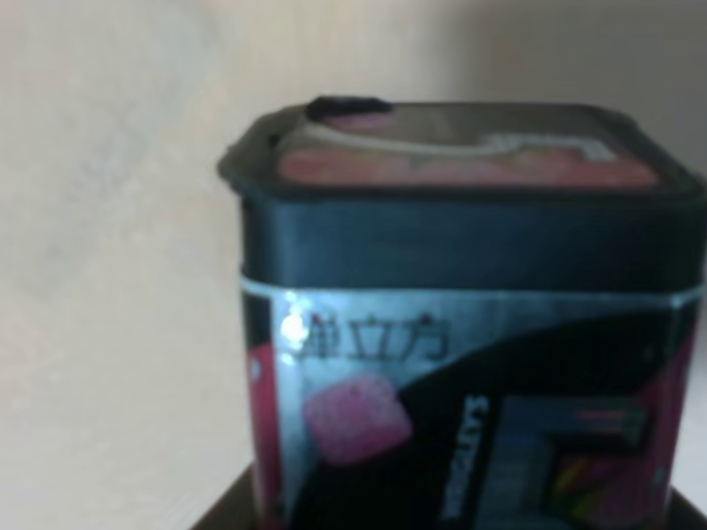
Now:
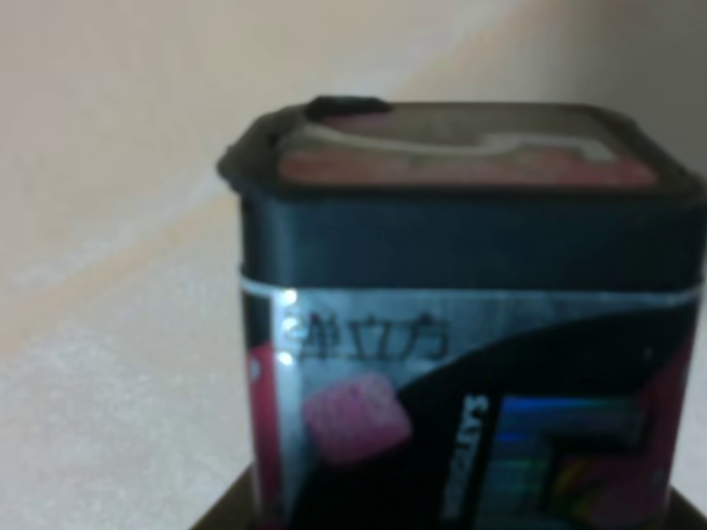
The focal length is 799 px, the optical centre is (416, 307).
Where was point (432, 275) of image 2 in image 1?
moved
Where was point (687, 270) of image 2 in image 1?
on the gripper
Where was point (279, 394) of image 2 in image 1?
moved
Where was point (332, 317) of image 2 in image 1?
moved
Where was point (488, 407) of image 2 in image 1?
moved
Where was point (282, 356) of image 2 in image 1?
moved
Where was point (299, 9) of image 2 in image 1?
out of view
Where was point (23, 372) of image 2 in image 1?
out of view
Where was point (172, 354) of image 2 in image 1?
out of view
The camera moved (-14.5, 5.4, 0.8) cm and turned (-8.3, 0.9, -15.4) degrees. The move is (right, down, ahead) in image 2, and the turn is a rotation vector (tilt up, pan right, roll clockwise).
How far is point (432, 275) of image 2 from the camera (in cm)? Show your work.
In image 1: it moved, so can't triangulate
Estimated depth: about 6.6 cm
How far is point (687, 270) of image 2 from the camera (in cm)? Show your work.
In image 1: it moves with the camera, so can't triangulate
Estimated depth: about 6.8 cm
